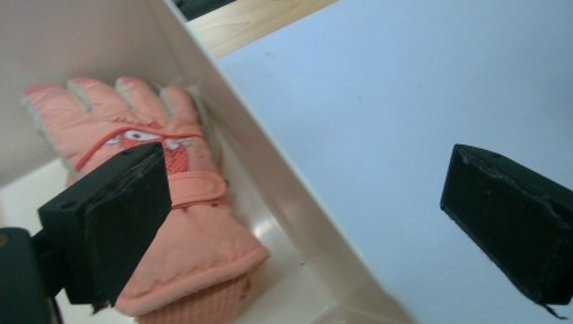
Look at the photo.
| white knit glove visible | no |
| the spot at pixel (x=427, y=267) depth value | 24.9 cm |
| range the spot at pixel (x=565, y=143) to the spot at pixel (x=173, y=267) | 37.6 cm |
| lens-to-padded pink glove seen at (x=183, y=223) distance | 16.9 cm |
